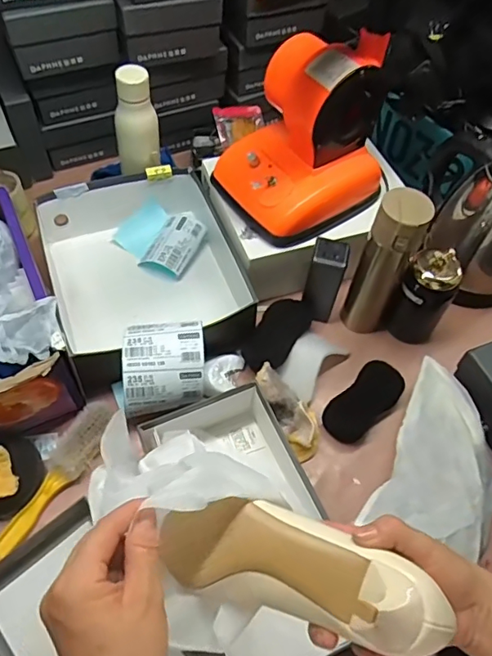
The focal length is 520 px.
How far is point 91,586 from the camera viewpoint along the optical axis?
0.29m

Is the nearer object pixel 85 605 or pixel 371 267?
pixel 85 605

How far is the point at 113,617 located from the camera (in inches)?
11.39

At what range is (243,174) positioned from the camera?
740mm

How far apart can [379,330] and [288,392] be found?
21.6 cm

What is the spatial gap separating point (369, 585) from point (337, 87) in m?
0.55

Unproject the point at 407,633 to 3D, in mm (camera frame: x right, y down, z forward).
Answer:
(97, 184, 311)

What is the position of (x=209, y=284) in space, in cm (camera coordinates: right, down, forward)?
(-5.9, -7.1, 83.3)

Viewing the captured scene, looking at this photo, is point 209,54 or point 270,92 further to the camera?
point 209,54

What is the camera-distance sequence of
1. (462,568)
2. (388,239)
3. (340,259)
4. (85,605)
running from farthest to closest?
(340,259) → (388,239) → (462,568) → (85,605)

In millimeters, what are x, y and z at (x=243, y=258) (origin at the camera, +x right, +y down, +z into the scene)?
(-3, -98, 733)

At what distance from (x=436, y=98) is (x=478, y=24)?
197 millimetres

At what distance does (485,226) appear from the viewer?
755mm

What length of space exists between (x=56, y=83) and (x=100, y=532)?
0.77m

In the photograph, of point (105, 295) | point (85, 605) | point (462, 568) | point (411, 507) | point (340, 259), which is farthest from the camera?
point (105, 295)

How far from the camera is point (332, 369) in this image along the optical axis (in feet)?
2.49

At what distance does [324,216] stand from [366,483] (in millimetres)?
368

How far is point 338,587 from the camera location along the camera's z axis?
338 mm

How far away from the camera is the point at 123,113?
2.561ft

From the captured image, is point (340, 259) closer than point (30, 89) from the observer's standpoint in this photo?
Yes

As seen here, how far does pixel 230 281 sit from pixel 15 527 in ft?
1.50

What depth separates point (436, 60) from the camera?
2.766 feet

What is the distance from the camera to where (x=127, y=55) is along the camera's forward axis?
0.81 meters
